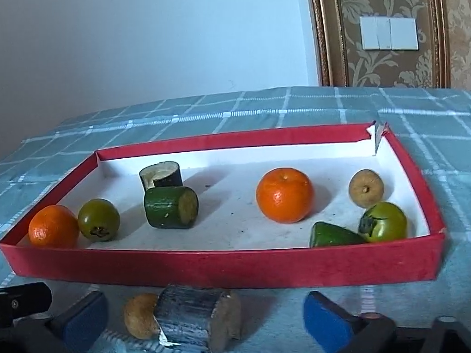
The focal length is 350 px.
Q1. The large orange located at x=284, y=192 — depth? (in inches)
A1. 9.5 in

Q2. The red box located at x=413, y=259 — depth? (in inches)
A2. 6.6 in

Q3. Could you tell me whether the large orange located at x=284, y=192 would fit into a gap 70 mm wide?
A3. yes

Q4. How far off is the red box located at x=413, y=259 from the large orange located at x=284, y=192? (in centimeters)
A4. 10.3 cm

